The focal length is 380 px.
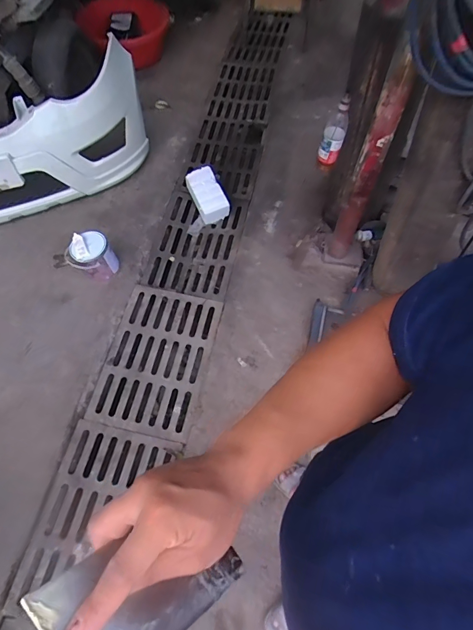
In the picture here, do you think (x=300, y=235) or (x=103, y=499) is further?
(x=300, y=235)

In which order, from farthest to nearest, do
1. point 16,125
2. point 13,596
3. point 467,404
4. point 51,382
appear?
point 16,125 → point 51,382 → point 13,596 → point 467,404

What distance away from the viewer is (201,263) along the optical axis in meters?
1.886

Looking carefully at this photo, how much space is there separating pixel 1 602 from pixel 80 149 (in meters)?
1.870

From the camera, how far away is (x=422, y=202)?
123.6 centimetres

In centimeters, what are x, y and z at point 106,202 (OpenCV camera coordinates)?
(-70.4, -60.9, 205.3)

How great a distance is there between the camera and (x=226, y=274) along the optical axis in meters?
1.860

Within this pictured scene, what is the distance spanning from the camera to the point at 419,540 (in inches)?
9.12

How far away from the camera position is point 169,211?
2197 mm

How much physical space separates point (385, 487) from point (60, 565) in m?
1.370

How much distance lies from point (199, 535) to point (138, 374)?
1370 mm

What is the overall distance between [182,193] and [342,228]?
102.4 cm

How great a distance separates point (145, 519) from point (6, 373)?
161.2 centimetres

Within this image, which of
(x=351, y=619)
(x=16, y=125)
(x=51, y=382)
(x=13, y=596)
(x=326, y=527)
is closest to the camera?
(x=351, y=619)

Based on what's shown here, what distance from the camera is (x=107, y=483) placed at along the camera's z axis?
54.73 inches

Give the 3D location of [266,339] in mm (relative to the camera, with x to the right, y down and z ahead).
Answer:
(127, 103, 1597)

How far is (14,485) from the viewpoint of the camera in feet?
4.534

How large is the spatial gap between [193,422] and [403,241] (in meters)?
1.039

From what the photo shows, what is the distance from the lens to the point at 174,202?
86.57 inches

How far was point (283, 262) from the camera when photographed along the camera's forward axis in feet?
5.825

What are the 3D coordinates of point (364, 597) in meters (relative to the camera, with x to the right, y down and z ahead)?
(0.088, 0.194, 0.261)

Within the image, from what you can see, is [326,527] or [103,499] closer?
[326,527]
